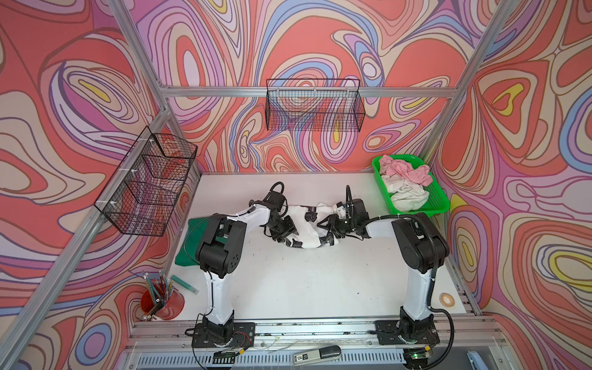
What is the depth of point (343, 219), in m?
0.92
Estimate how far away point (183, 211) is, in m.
1.12
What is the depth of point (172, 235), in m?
1.02
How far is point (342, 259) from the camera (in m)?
0.93
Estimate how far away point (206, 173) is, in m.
1.27
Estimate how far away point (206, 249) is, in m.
0.54
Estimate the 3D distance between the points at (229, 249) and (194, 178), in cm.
86.6
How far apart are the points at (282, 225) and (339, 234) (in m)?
0.24
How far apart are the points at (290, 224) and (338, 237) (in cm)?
21.8
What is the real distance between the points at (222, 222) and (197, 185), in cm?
73.2
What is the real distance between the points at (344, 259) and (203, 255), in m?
0.58
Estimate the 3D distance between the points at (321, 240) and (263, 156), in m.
0.55
